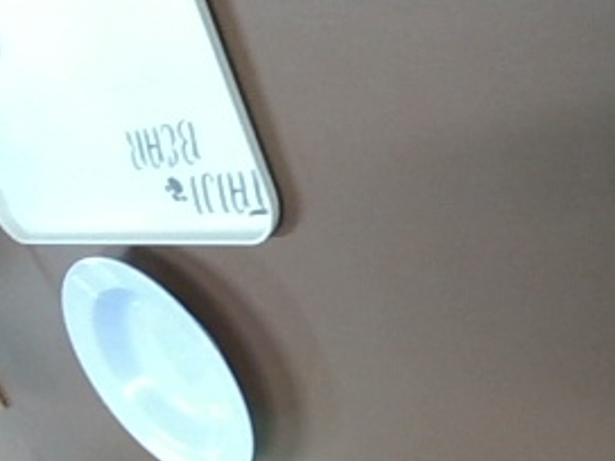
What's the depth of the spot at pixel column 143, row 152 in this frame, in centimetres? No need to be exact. 63 cm.
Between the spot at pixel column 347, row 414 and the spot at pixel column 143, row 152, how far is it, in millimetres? 235 mm.
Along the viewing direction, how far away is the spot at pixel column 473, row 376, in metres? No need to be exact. 0.51 m.
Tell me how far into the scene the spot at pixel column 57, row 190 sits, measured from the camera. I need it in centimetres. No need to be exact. 74 cm.
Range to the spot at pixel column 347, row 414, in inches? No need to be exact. 24 in.
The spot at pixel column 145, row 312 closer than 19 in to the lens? No.
